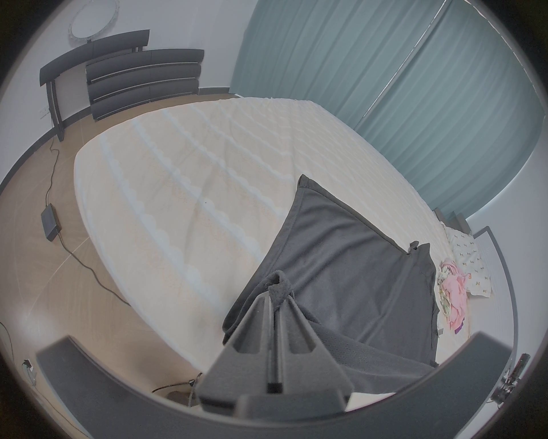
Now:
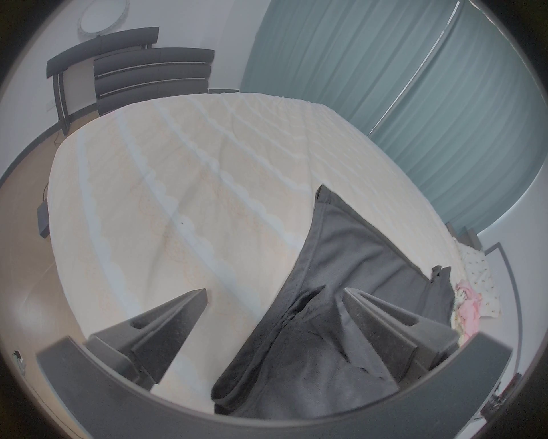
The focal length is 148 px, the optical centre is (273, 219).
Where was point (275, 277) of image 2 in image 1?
[269, 234]
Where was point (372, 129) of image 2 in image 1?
[359, 120]
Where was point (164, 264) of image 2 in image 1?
[197, 227]
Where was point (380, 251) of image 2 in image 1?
[352, 223]
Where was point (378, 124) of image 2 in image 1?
[364, 116]
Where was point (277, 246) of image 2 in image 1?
[270, 216]
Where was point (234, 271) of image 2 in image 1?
[243, 230]
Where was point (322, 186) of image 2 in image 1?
[302, 175]
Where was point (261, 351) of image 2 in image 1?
[262, 279]
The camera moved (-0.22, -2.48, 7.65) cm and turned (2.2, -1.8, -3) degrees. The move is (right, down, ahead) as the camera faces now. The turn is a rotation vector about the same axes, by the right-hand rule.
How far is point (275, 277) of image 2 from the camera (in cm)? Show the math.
Same point in image 1: (269, 234)
Lens distortion: small
Corrected for the turn = (269, 234) rotated by (-2.2, 1.8, 3) degrees = (273, 240)
Disparity in y = 240 − 277 = -37 px
Pixels from centre = 240 − 219 = 21 px
Depth = (focal length × move down − pixels from centre × move ahead) ÷ disparity = (148 × (-2.48) − 21 × 7.65) ÷ (-37) = (-367.04 − 160.65) ÷ (-37) = -527.69 ÷ (-37) = 14.3 cm
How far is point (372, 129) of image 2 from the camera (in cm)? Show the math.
Same point in image 1: (359, 120)
Lens distortion: too large to triangulate
Estimated depth ≈ 106.6 cm
